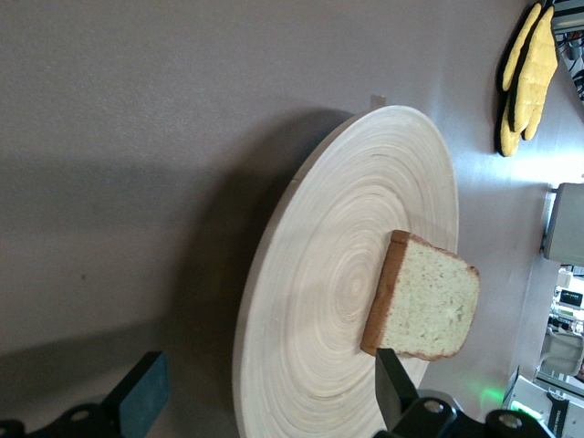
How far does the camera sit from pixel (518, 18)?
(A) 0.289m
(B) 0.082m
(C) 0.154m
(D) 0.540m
D

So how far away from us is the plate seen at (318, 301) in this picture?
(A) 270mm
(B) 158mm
A

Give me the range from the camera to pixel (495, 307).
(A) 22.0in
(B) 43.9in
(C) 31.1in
C

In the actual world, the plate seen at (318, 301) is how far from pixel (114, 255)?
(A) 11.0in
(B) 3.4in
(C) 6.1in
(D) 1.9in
C

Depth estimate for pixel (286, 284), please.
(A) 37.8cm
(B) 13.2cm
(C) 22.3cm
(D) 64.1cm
C

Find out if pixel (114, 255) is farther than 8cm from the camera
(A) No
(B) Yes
B

